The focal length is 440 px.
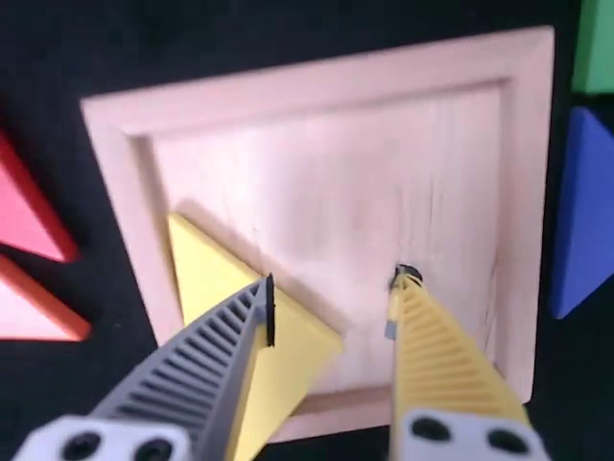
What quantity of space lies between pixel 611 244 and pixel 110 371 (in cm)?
16.6

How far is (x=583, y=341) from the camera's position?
0.152 metres

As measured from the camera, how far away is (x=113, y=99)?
11.3 cm

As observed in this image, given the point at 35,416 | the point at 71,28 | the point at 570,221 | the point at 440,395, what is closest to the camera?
the point at 440,395

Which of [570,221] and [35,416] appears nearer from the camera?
[570,221]

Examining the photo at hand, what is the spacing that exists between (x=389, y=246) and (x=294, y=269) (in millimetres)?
30

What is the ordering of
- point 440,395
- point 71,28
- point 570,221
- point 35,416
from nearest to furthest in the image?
point 440,395, point 71,28, point 570,221, point 35,416

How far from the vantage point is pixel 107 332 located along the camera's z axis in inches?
5.63

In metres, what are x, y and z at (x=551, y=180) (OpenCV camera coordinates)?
(0.075, -0.013, 0.129)

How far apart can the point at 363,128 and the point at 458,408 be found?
72 millimetres

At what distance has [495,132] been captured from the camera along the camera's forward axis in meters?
0.121

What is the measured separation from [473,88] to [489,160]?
0.069ft

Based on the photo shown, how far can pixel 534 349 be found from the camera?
6.03 inches

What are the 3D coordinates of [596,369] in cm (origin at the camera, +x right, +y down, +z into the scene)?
(10.7, 5.2, 15.6)

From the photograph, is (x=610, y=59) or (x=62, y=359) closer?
(x=610, y=59)

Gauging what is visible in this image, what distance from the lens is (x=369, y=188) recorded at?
0.125 meters

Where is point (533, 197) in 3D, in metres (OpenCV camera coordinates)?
(0.069, -0.008, 0.128)

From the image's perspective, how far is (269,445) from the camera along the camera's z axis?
16.3 centimetres

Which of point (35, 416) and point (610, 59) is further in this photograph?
point (35, 416)

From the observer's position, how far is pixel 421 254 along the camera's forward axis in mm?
134

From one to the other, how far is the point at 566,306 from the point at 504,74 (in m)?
0.080

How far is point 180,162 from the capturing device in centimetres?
12.1
